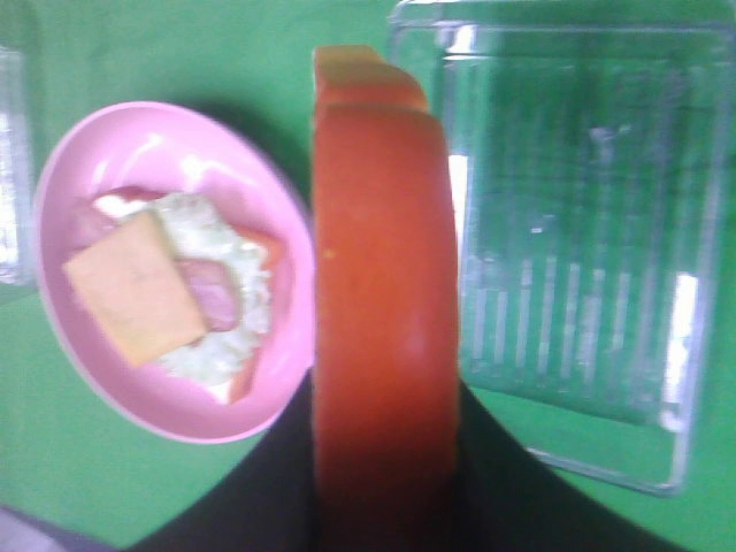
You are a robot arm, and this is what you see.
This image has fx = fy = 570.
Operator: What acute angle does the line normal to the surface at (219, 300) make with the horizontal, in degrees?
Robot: 81
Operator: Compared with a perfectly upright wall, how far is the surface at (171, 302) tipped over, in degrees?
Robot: 84
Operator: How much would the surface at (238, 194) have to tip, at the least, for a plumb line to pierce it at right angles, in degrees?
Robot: 1
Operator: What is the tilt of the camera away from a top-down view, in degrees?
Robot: 26
